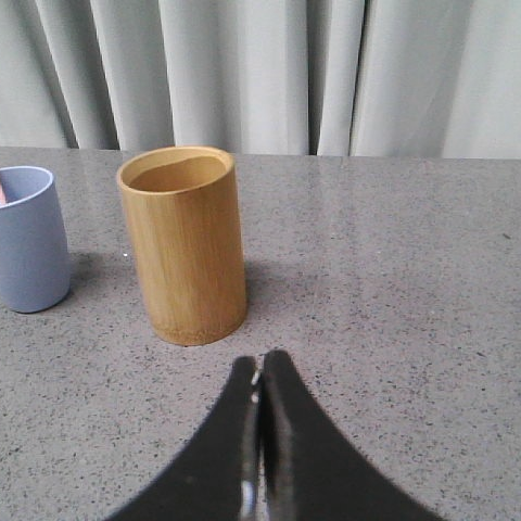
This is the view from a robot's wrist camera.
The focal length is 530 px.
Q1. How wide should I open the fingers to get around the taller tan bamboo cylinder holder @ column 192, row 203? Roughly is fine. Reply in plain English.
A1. Roughly 7 cm.

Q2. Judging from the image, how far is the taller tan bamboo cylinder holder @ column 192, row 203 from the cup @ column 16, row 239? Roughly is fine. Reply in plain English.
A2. Best guess: 15 cm.

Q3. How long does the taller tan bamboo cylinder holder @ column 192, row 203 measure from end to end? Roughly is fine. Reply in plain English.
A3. That's around 15 cm.

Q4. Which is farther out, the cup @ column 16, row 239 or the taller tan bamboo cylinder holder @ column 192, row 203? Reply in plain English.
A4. The more distant is the cup.

